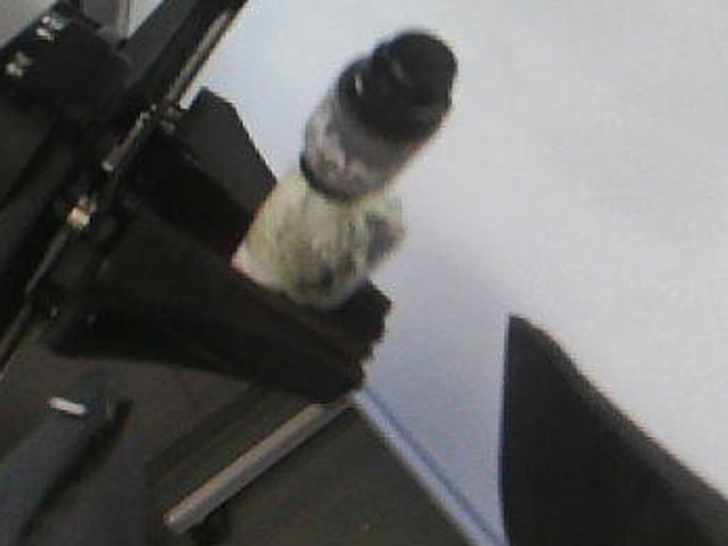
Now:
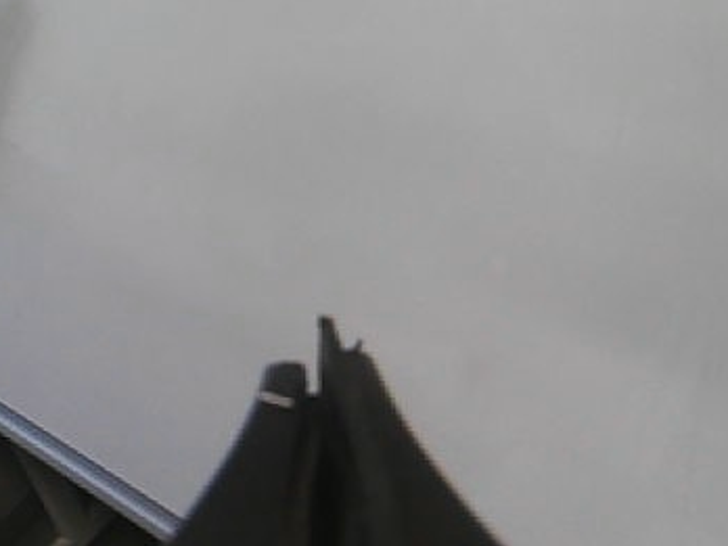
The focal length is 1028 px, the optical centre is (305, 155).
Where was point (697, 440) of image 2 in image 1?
out of view
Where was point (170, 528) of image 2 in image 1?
[459, 508]
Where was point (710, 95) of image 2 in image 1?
out of view
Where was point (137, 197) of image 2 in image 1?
[478, 185]
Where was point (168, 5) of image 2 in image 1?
out of view
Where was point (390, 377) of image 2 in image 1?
out of view
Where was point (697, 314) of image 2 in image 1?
out of view
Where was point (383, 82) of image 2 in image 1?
out of view
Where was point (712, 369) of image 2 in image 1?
out of view
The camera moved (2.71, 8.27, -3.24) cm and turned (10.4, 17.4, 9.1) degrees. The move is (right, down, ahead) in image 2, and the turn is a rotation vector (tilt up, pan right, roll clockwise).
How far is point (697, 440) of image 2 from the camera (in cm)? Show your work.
In image 1: out of view, so can't triangulate
Estimated depth ≈ 36.4 cm
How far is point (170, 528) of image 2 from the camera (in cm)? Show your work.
In image 1: (459, 508)
Lens distortion: small
With the camera's turn undone = (459, 508) rotated by (-10.4, -17.4, -9.1) degrees = (219, 723)
Disparity in y = 723 - 528 = 195 px
Pixels from centre = 723 - 155 = 568 px
Depth = (focal length * move down - pixels from centre * move ahead) / disparity = (1028 * 8.27 - 568 * (-3.24)) / 195 = (8501.56 - (-1840.32)) / 195 = 10341.88 / 195 = 53.0 cm
